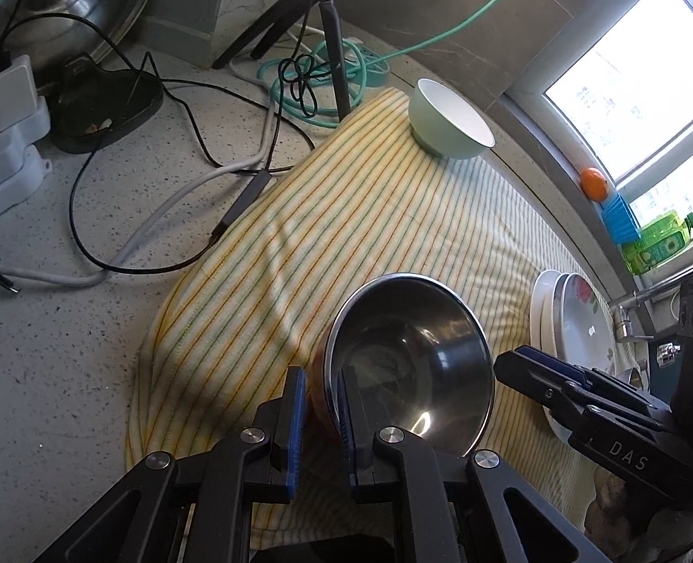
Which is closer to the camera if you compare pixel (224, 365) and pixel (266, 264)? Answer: Closer: pixel (224, 365)
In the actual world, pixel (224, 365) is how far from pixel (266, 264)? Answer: Close to 6.9 centimetres.
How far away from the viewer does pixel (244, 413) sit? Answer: Around 15.9 centimetres.
